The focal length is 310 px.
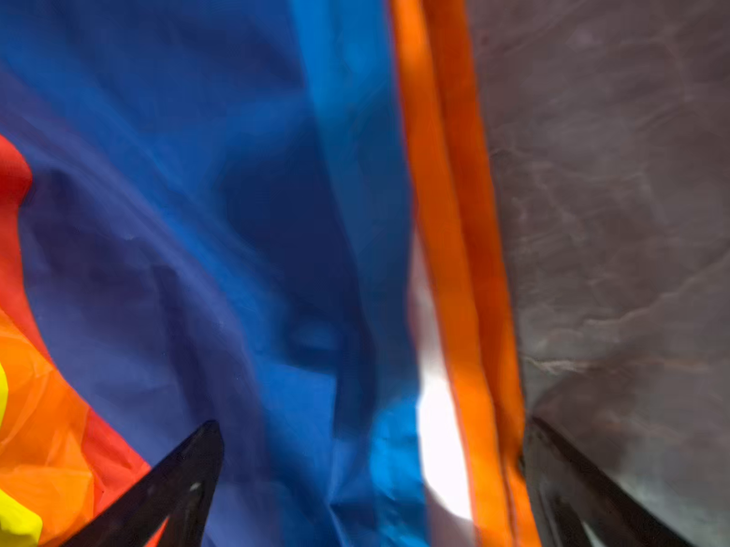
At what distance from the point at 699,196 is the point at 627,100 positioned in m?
0.028

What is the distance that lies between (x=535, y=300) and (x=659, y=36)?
67 mm

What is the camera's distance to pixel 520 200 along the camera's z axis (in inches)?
3.49

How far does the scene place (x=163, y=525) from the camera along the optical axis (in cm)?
7.9

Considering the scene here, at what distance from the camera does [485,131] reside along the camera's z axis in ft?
0.293

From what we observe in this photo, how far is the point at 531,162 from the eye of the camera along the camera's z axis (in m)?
0.086

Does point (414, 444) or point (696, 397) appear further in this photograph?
point (414, 444)

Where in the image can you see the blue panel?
(172, 238)

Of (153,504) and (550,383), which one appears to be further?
(550,383)

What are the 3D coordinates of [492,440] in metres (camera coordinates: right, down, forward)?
(0.041, 0.050, 0.100)

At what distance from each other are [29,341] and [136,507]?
133mm

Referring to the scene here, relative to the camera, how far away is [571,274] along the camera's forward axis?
8.7 centimetres

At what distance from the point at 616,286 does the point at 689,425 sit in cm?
3.9

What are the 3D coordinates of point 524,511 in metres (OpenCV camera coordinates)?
(0.051, 0.071, 0.100)

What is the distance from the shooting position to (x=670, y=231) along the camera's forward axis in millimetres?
77

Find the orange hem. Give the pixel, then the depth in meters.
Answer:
[455, 238], 0.096 meters

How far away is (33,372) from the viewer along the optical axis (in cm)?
14.7

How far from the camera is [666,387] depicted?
0.270ft
